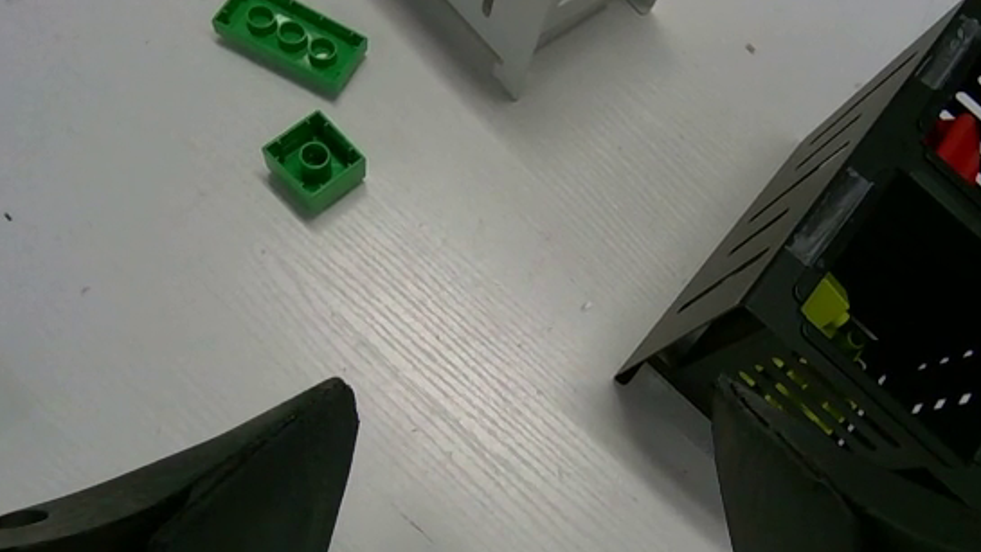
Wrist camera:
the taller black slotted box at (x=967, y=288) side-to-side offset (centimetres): 16 right
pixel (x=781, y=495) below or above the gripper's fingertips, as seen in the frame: below
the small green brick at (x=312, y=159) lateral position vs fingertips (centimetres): 11 left
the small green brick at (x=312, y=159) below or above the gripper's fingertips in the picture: above
